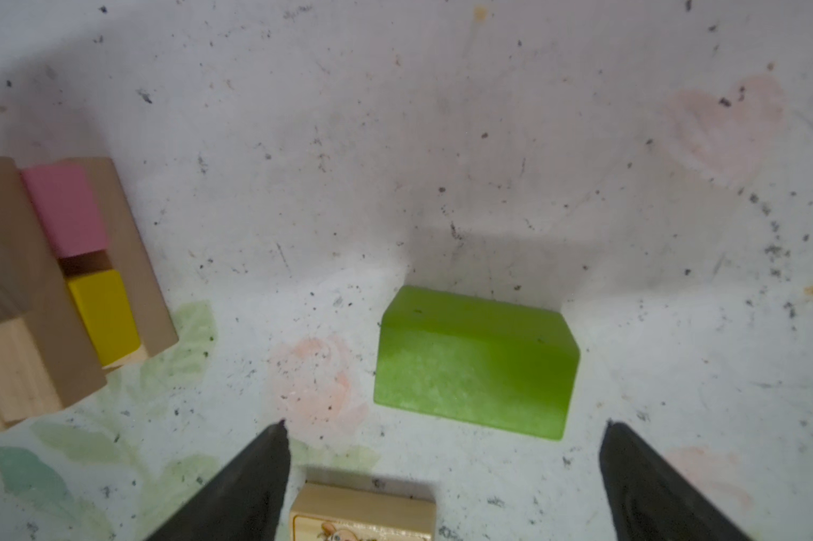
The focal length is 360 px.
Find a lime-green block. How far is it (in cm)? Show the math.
Location: (476, 360)
Opposite edges: (379, 340), (574, 380)
Size in pixels = √((574 − 379)² + (380 − 340)²) = 199 px
Real size ≈ 5.9 cm
Distance = focal length × real size / size in pixels = 360 × 5.9 / 199 = 10.7 cm
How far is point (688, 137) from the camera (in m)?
0.118
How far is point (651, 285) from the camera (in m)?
0.128
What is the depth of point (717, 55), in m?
0.112
